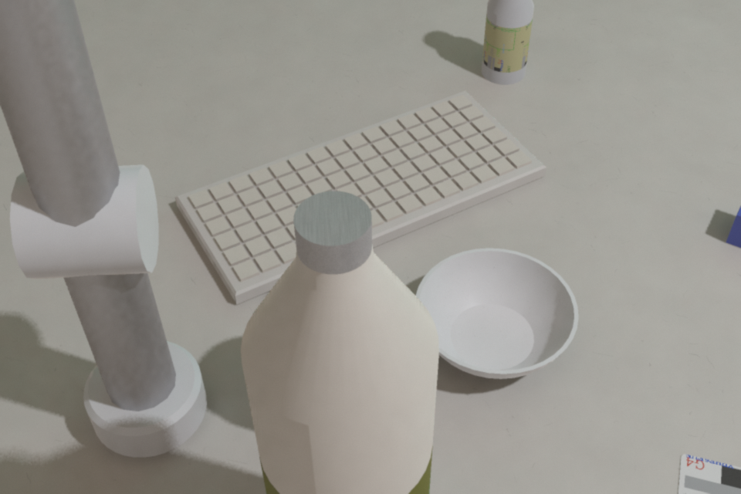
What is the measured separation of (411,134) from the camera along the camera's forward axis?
0.847m

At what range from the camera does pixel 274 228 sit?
0.763 m

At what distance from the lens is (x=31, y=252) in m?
0.496

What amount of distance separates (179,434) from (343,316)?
1.010ft

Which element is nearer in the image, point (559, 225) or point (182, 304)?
point (182, 304)

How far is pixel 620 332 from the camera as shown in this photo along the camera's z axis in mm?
705

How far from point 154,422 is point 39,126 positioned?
0.798ft

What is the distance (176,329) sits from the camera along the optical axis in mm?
712

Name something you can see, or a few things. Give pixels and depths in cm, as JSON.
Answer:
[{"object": "bowl", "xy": [499, 312], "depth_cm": 71.5}]

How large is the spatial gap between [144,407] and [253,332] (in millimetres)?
253

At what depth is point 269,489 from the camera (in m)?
0.458

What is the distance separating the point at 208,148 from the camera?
0.860 metres

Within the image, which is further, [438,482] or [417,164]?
[417,164]

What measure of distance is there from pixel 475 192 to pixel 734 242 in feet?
0.714

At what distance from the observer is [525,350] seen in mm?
689

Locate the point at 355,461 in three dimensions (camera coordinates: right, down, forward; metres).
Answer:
(-0.007, 0.093, 0.399)

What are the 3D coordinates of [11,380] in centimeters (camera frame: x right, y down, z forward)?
(-26.5, 9.9, 68.0)

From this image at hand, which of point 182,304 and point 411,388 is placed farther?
point 182,304
